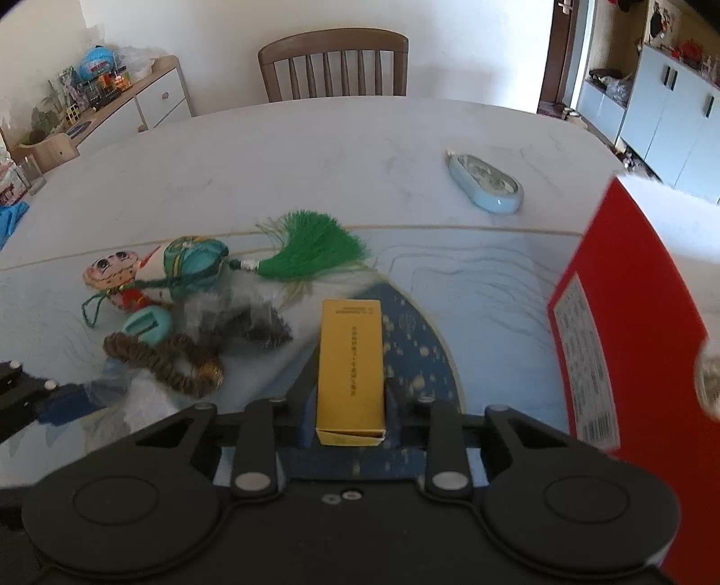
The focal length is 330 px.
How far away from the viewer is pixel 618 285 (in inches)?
4.77

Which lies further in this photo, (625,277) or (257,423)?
(625,277)

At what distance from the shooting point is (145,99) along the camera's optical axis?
703 mm

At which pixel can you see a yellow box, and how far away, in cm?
(351, 365), 14.0 cm

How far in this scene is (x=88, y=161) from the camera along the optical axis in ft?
1.442

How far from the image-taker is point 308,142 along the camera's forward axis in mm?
344

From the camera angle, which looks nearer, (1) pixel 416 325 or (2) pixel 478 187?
(1) pixel 416 325

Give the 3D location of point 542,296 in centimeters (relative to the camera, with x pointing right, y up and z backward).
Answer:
(13.4, 0.8, -21.0)

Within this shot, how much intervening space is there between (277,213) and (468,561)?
27.8 cm

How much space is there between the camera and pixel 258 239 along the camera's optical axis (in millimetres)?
258

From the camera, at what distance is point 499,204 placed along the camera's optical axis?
0.831ft

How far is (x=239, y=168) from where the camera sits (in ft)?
1.073

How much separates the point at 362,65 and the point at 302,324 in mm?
1009

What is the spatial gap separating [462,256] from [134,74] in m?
1.162

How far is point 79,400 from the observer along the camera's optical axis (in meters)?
0.120

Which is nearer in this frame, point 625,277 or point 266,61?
point 625,277

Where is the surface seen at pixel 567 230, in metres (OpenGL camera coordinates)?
(0.189, 0.068, -0.247)

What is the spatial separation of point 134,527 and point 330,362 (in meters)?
0.108
